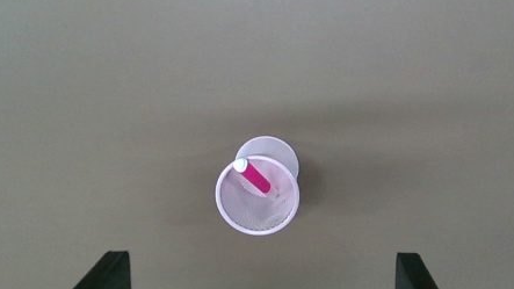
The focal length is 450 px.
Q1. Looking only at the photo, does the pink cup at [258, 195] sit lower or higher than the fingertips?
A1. Higher

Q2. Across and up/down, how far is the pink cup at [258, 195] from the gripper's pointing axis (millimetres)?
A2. Left 35 millimetres, down 105 millimetres

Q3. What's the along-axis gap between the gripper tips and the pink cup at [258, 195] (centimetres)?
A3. 40 centimetres

